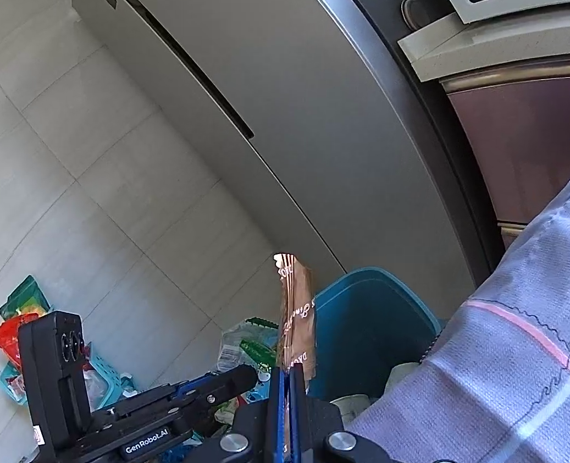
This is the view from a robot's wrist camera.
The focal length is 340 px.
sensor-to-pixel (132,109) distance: 1.177 meters.
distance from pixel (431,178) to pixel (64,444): 0.630 meters.
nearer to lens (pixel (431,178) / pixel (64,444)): Pixel (64,444).
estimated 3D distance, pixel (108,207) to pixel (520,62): 1.289 meters.
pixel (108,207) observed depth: 1.159 meters.
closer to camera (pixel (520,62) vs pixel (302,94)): Pixel (520,62).
